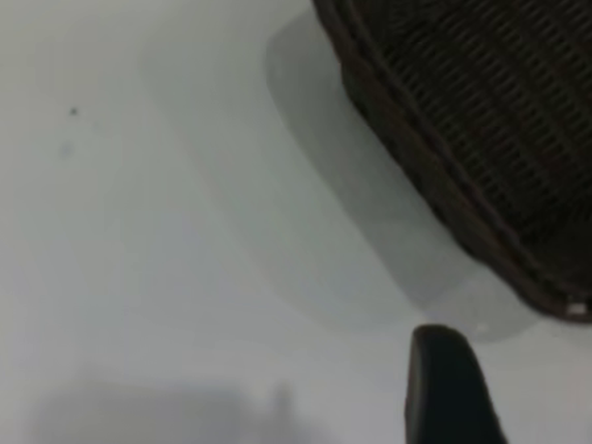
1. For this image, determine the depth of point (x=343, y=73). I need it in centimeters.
42.3 cm
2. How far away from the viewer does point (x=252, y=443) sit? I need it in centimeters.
38.4 cm
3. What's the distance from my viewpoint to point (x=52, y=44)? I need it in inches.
16.6 in
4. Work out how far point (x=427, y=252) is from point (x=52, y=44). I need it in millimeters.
224 mm
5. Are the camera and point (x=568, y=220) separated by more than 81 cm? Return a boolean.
false
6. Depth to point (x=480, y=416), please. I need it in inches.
4.0 in
